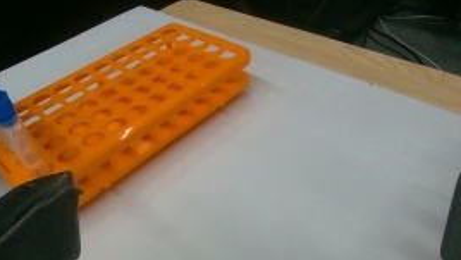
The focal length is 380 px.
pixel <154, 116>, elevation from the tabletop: 1.7 inches
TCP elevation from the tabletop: 5.8 inches
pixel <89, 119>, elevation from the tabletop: 1.9 inches
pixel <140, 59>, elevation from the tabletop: 1.9 inches
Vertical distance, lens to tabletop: 9.1 inches
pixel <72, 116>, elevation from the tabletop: 1.8 inches
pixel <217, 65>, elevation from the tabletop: 1.7 inches
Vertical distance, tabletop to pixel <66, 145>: 1.9 inches
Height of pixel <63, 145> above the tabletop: 1.9 inches
